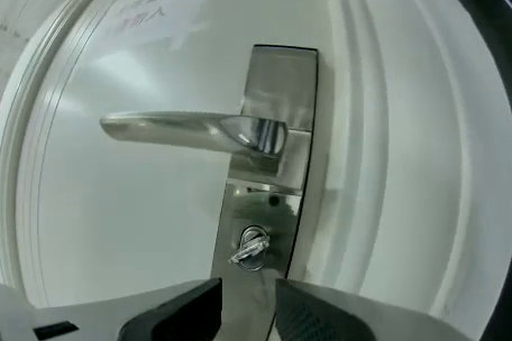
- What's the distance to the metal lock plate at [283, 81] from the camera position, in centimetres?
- 13.9cm
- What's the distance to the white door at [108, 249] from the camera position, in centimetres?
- 18.1cm
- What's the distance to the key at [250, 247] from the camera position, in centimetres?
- 13.7cm
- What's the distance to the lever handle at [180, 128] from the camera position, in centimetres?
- 9.1cm
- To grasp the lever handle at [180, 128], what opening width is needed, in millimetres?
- 21mm
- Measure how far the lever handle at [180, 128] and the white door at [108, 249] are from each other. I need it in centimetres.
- 19.7cm
